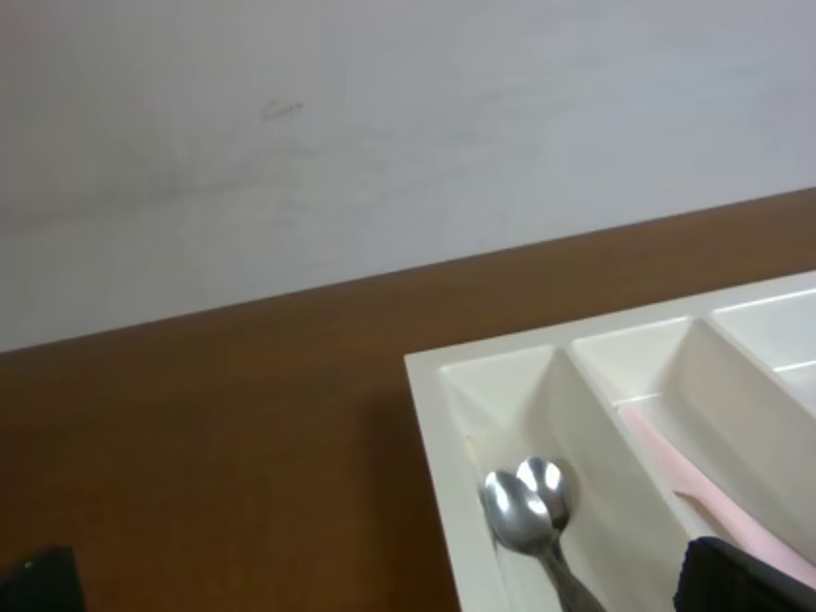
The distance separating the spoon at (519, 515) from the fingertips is 22.5 cm.
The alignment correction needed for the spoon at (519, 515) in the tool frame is 6.6 cm right and 13.4 cm down.
